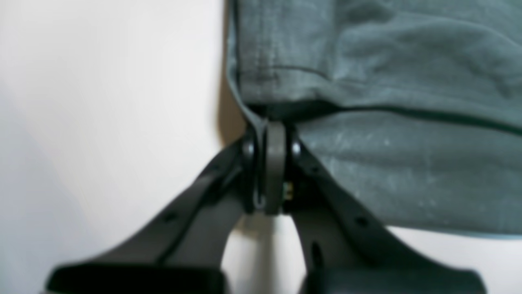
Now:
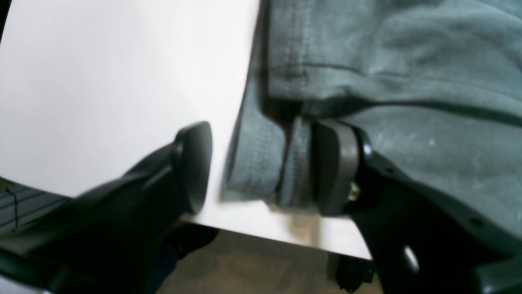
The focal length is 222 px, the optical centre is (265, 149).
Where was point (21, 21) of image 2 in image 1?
out of view
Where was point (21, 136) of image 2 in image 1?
out of view
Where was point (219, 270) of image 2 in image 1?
out of view
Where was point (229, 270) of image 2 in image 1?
out of view
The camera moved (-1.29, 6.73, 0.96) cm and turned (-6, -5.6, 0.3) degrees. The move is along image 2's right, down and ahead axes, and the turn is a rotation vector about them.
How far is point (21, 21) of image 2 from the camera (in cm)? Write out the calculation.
Match in image 1: out of view, so can't triangulate
Depth ≈ 10.9 cm
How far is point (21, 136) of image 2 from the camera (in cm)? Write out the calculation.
Match in image 1: out of view, so can't triangulate
Depth ≈ 11.2 cm
